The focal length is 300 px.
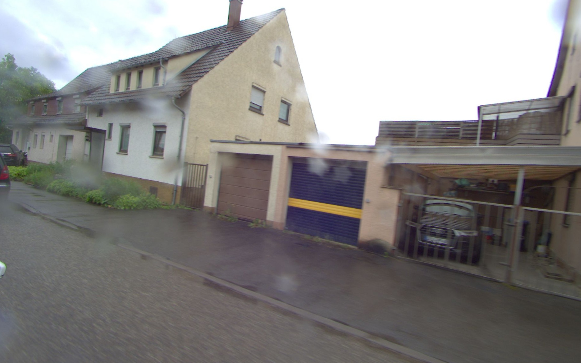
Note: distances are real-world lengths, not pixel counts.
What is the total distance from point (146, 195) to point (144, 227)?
4.00 m

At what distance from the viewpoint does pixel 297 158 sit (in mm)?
9174

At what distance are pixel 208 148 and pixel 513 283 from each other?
423 inches

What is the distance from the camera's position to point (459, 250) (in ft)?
21.1

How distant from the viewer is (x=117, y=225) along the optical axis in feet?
25.0

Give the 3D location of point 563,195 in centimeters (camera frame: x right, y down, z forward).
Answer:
(807, 40, 897)

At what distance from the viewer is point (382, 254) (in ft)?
23.9

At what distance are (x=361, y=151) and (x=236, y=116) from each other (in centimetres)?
760

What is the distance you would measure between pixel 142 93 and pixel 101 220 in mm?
7436

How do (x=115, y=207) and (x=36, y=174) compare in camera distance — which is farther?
(x=36, y=174)

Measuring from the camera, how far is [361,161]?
7.81 m

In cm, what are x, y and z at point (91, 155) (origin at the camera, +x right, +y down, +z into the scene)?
(-992, -123, 1517)

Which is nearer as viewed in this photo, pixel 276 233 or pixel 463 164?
pixel 463 164

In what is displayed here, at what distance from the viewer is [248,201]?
10.2 m

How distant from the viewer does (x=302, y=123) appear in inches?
710

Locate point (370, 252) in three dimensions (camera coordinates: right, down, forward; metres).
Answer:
(1.96, 1.68, 7.37)

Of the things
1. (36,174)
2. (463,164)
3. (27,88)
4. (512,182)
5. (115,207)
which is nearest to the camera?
(463,164)

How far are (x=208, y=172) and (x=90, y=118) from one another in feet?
34.5

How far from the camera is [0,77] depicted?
27002 mm

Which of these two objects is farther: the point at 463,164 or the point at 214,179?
the point at 214,179

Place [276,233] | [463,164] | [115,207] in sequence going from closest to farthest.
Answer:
[463,164], [276,233], [115,207]

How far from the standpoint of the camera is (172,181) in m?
12.1

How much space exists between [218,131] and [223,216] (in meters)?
4.19
